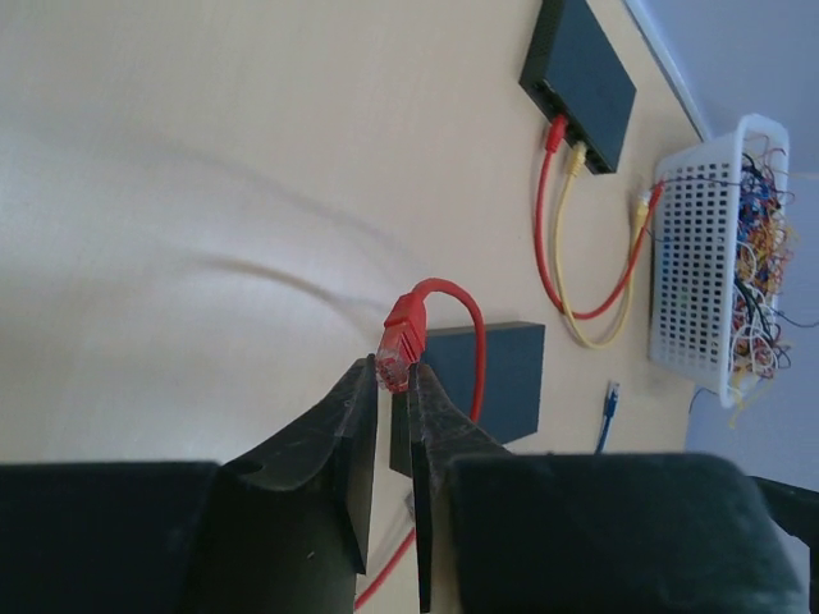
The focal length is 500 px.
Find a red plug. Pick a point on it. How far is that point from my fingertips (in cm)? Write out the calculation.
Where the fingertips would meet: pixel (393, 369), depth ≈ 14.9 cm
Red plug: pixel (402, 346), depth ≈ 14.8 cm
Forward = object depth - fingertip depth = 14.8 - 14.9 = -0.1 cm
Right of the fingertips ≈ 0.3 cm
Down from the fingertips ≈ -0.7 cm
Total distance = √(forward² + right² + down²) = √((-0.1)² + 0.3² + (-0.7)²) = 0.8 cm
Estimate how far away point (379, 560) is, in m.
0.361
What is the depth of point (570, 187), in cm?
47.0
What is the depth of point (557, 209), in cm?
47.1
